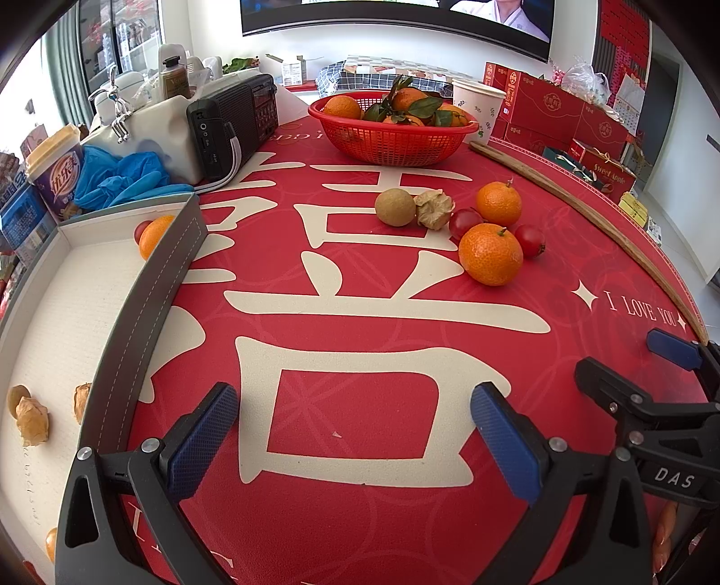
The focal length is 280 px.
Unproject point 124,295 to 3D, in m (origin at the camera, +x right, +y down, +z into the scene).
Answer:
(-0.158, -0.008, 0.143)

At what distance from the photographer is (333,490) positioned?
0.091 meters

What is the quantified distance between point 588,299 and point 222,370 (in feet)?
0.779

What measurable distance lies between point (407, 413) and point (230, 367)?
0.084 meters

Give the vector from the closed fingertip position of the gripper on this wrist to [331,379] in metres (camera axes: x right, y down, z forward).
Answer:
(-0.009, -0.003, -0.011)

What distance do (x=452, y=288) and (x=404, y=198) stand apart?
0.064m

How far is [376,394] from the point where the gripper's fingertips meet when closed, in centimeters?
1.9

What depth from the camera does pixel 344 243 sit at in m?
0.171

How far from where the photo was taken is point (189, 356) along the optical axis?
0.407 ft

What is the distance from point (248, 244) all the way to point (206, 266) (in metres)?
0.032

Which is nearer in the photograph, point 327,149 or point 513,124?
point 327,149

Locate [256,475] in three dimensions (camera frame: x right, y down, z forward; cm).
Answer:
(-4.0, 6.9, 9.3)

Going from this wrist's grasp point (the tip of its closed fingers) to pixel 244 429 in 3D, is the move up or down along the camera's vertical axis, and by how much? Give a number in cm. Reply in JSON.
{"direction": "down", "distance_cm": 1.8}

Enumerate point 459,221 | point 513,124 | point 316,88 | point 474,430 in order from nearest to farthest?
1. point 474,430
2. point 459,221
3. point 513,124
4. point 316,88

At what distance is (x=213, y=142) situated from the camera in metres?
0.189

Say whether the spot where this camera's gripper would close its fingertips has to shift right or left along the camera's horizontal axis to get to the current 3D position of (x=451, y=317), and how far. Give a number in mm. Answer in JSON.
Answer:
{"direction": "right", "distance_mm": 52}

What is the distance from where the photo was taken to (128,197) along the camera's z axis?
0.545 feet

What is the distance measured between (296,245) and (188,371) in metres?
0.100

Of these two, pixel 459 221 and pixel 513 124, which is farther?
pixel 513 124

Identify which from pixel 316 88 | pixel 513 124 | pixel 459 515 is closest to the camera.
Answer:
pixel 459 515

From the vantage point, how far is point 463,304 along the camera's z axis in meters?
0.143

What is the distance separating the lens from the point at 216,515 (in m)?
0.080

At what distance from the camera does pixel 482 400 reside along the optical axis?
9.7 cm

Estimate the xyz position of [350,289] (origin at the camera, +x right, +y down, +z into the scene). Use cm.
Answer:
(-0.1, -1.0, 14.9)

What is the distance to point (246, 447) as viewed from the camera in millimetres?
100

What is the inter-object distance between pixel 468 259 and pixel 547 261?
8.5 cm

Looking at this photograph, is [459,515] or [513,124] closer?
[459,515]
